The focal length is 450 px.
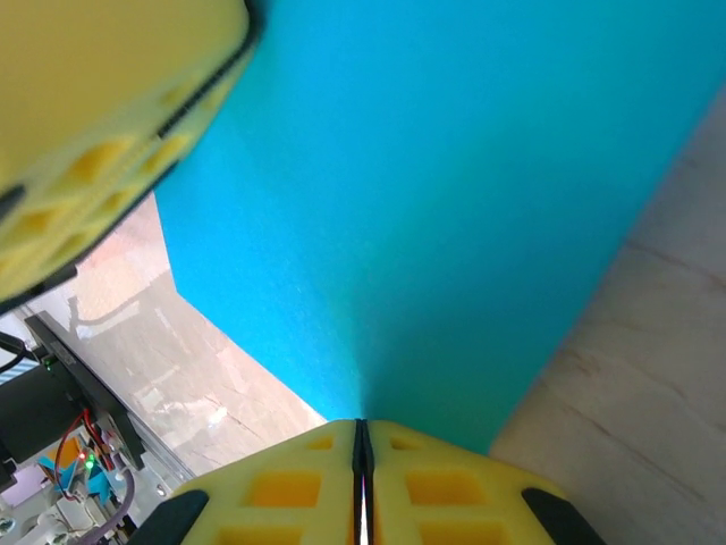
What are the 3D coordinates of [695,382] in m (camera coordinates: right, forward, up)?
(0.035, 0.045, -0.011)

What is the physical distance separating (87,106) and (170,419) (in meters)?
0.210

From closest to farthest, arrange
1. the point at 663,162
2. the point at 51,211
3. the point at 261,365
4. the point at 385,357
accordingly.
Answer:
the point at 663,162 → the point at 51,211 → the point at 385,357 → the point at 261,365

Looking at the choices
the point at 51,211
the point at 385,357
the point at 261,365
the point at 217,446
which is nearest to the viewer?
the point at 51,211

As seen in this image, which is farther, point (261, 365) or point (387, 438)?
point (261, 365)

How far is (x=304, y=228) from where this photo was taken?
7.9cm

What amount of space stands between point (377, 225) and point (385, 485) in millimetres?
38

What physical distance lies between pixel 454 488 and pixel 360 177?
50mm

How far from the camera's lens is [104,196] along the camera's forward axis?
7.2 centimetres

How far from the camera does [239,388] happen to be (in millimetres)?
136

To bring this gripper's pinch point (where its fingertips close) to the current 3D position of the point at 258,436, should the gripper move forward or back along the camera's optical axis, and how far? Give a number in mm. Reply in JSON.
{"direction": "forward", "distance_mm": 52}

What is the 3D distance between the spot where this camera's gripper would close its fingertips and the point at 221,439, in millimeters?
104

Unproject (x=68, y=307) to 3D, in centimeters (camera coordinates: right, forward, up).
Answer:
(-18.1, 27.7, -2.1)

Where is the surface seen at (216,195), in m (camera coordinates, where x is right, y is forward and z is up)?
(-0.030, 0.094, 0.017)

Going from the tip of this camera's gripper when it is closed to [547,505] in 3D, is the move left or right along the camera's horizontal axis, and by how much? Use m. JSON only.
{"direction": "right", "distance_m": 0.024}

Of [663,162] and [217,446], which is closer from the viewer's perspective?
[663,162]

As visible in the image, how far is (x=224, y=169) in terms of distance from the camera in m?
0.088

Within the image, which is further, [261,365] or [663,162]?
[261,365]

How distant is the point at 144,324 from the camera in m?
0.176

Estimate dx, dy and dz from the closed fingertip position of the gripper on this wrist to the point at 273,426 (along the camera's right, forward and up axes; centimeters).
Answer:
(-2.6, 3.8, -1.0)

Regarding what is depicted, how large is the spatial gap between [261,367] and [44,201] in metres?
0.074

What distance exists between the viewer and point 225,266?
10.6cm

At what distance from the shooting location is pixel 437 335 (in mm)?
68

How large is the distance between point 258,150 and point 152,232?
0.065 metres

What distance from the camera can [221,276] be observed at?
11.0cm

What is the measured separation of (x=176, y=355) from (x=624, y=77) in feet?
0.537

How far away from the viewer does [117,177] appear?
0.220ft
